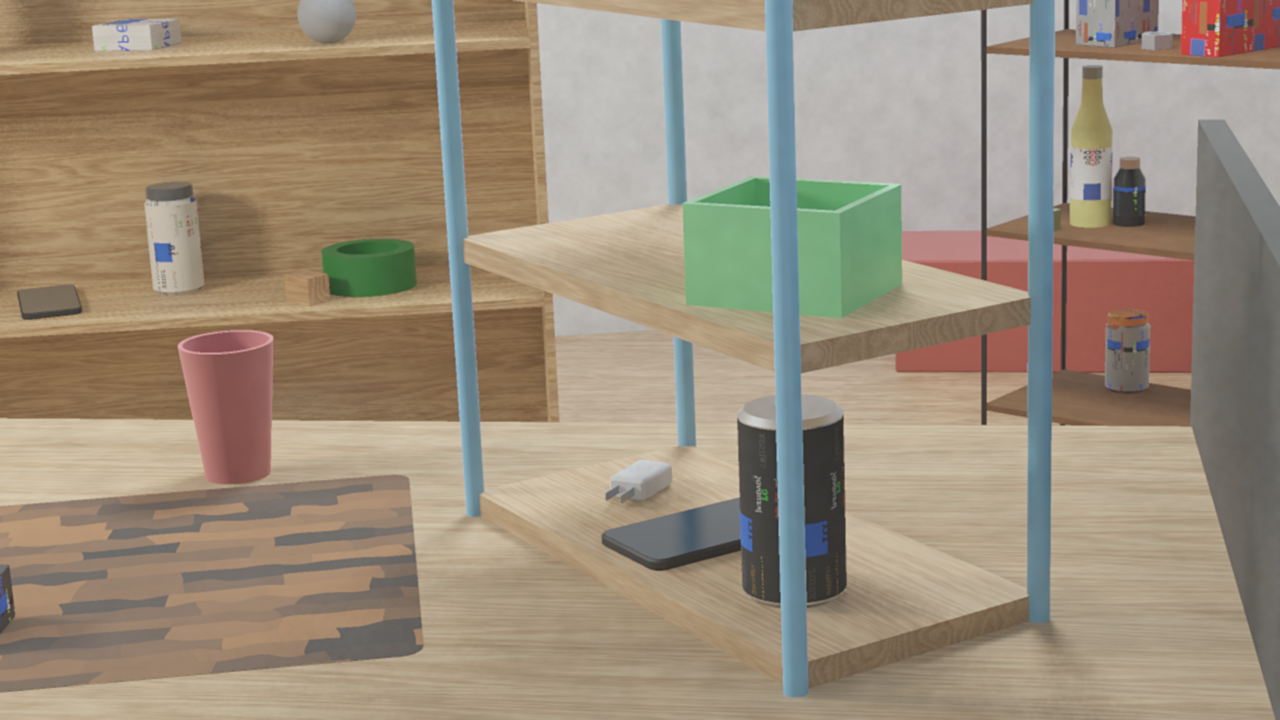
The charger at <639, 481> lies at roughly 5.0 feet from the camera.
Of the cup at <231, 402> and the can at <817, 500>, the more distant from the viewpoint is the cup.
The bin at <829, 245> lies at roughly 4.1 feet from the camera.
